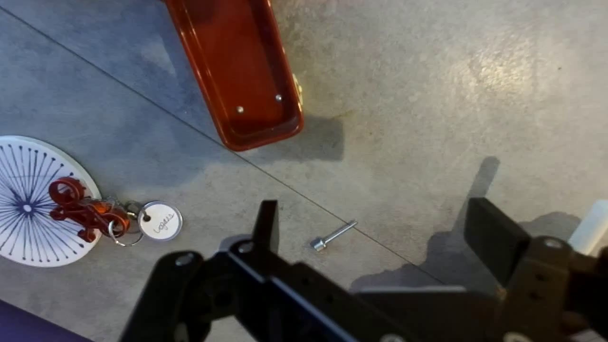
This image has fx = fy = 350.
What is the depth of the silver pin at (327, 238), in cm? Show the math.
Actual size ≈ 3.9 cm
Opposite edges: (311, 247), (355, 225)
Size in the image = √((355 − 311)² + (247 − 225)²) = 49 px
Distance = focal length × actual size / size in the image = 350 × 3.9 / 49 = 27.9 cm
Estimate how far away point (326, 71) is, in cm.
22.7
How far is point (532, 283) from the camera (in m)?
0.089
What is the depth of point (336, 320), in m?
0.076
